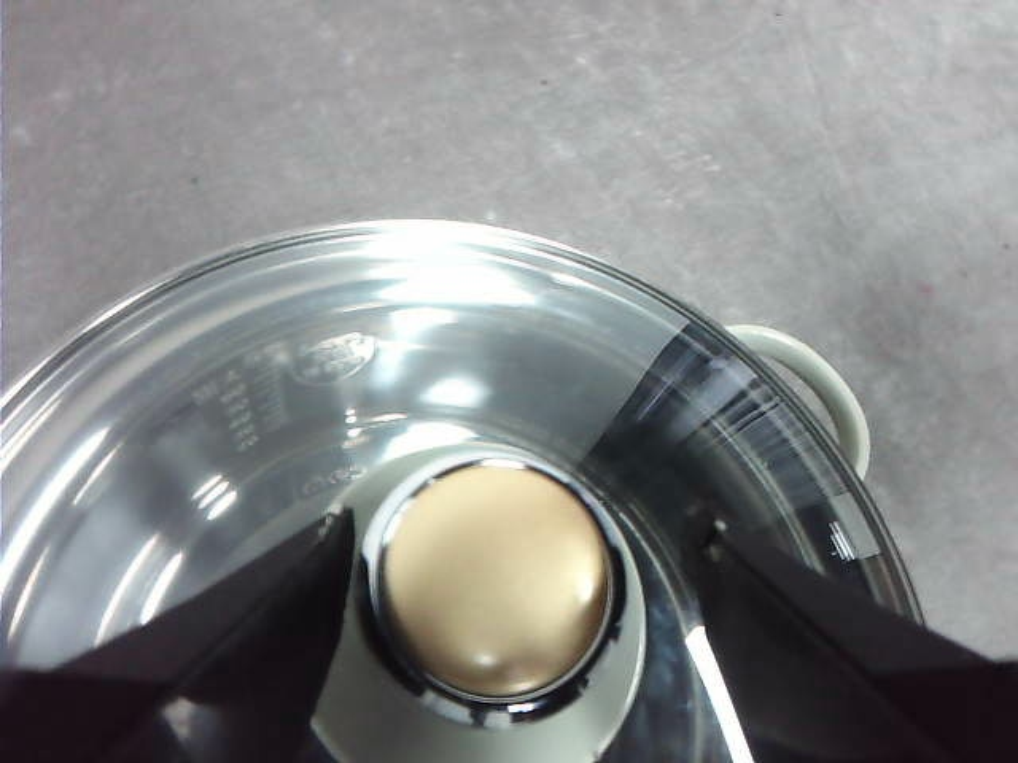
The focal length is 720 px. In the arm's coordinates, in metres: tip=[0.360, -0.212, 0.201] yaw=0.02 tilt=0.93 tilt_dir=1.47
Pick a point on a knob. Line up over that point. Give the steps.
Knob: pixel (495, 580)
Spot straight below the gripper: (520, 528)
Offset right in the image ≈ -0.005 m
Offset up in the image ≈ -0.012 m
Image right, in the arm's axes = (cos(yaw), sin(yaw)) = (cos(0.02), sin(0.02)) = (1.000, 0.020)
Image up, in the arm's axes = (-sin(yaw), cos(yaw)) = (-0.020, 1.000)
Move = offset right × image right + offset up × image up = -0.005 × (1.000, 0.020) + (-0.012) × (-0.020, 1.000) = (-0.005, -0.012) m
Target = tip + move = (0.360, -0.212) + (-0.005, -0.012) = (0.355, -0.224) m
Length of the move = √((-0.005)² + (-0.012)²) = 0.013 m
Already lined up (within 0.02 m)? 0.013 < 0.02, so yes
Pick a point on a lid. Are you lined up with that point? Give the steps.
Lid: pixel (318, 383)
Spot straight below the gripper: (520, 528)
Offset right in the image ≈ -0.052 m
Offset up in the image ≈ 0.071 m
Image right, in the arm's axes = (cos(yaw), sin(yaw)) = (cos(0.02), sin(0.02)) = (1.000, 0.020)
Image up, in the arm's axes = (-sin(yaw), cos(yaw)) = (-0.020, 1.000)
Move = offset right × image right + offset up × image up = -0.052 × (1.000, 0.020) + 0.071 × (-0.020, 1.000) = (-0.053, 0.070) m
Target = tip + move = (0.360, -0.212) + (-0.053, 0.070) = (0.307, -0.142) m
Length of the move = √((-0.053)² + 0.070²) = 0.088 m
Lined up (within 0.02 m)? 0.088 ≥ 0.02, so no
